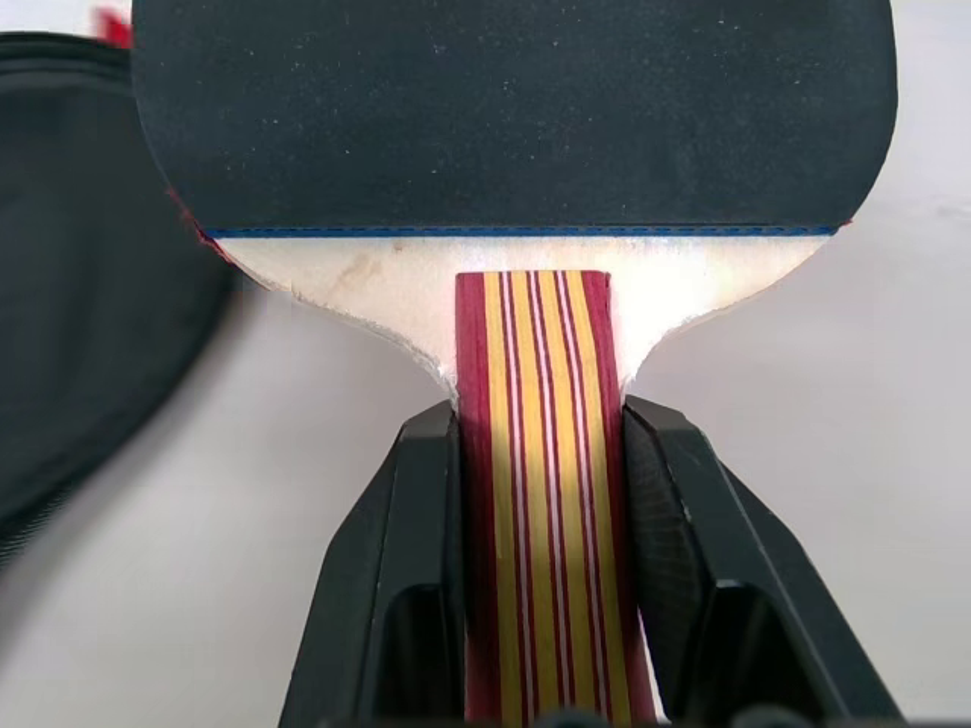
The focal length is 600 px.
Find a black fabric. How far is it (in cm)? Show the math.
Position in the image: (339, 114)
Endpoints: (141, 117), (894, 117)
Apparent span = 894 - 141 = 753 px
Real span ≈ 13.4 cm
Depth = focal length × real span / apparent span = 600 × 13.4 / 753 = 10.7 cm
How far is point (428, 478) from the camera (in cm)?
7.0
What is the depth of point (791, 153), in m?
0.10
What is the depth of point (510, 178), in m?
0.10
